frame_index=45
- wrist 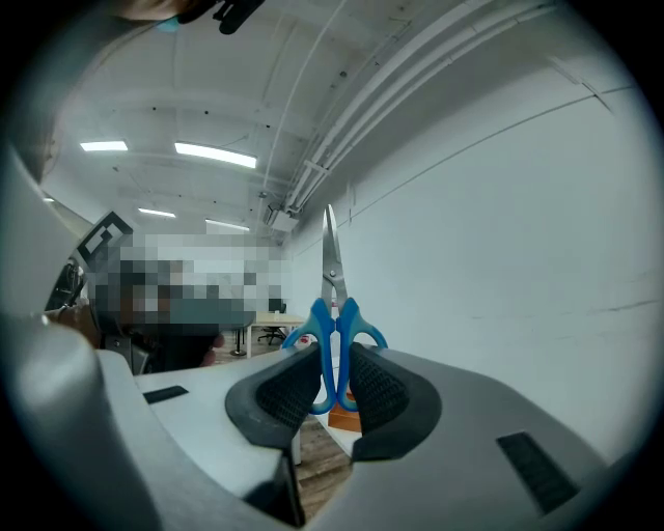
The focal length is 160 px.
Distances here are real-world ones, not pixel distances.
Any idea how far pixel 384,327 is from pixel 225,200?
15.5 feet
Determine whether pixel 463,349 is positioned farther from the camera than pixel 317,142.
nope
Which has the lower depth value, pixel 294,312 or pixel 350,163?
pixel 350,163
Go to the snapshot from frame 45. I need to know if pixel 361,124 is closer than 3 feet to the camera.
nope
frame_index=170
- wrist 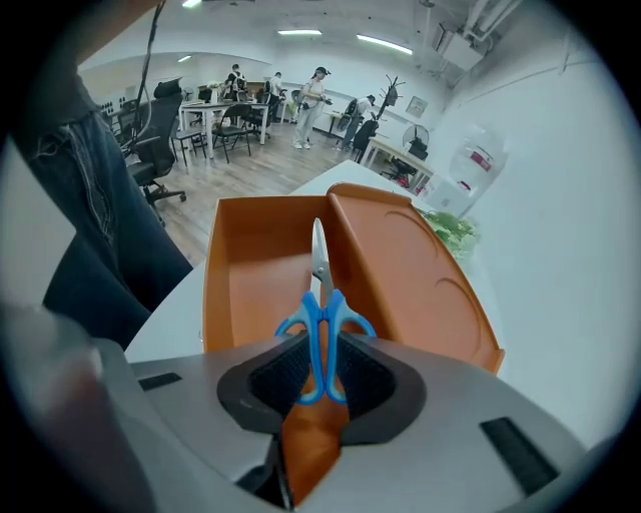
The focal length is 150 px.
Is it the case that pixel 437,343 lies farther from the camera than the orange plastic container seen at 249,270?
nope
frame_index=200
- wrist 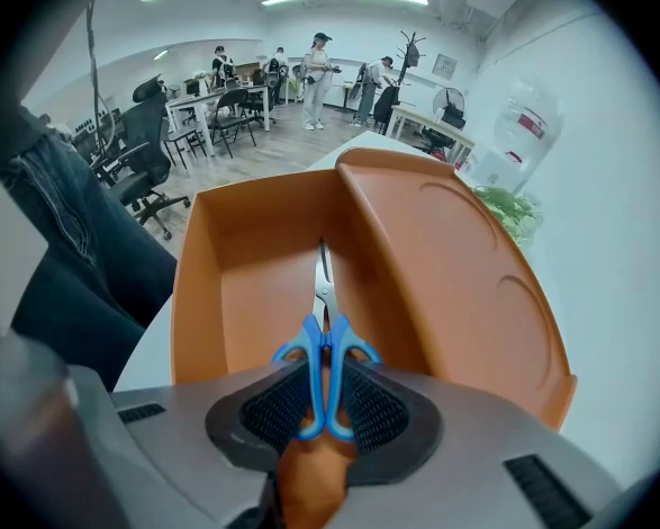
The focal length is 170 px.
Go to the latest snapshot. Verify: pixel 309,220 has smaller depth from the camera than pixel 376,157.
nope
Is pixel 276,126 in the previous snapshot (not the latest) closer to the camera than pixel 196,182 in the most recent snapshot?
nope
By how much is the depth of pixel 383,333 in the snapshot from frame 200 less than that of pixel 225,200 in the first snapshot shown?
11.3 feet
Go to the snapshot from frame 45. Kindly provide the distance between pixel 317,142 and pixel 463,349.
9.1 feet
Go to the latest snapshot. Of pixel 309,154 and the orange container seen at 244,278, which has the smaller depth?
the orange container seen at 244,278
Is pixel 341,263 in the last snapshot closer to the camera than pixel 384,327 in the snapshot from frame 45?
yep
